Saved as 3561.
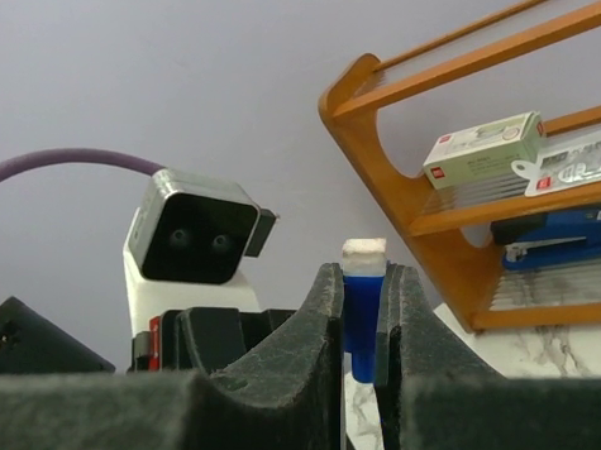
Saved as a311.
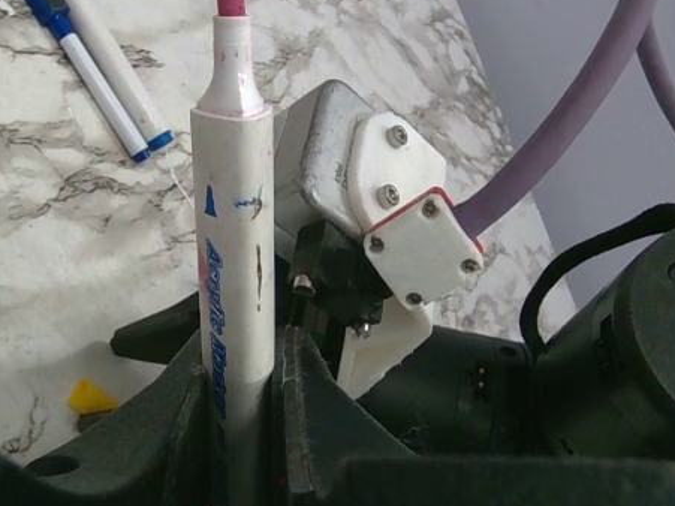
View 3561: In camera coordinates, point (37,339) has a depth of 26.4 centimetres.
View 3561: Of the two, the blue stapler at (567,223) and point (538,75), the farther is point (538,75).
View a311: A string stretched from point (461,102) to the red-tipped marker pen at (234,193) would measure 67.0 centimetres.
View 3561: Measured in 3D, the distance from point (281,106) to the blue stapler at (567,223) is 33.0 centimetres.
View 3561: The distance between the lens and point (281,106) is 60.1 centimetres.
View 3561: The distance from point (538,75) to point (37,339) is 59.4 centimetres.
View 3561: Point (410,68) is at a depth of 47.6 centimetres.
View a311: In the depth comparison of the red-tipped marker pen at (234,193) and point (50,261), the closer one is the red-tipped marker pen at (234,193).
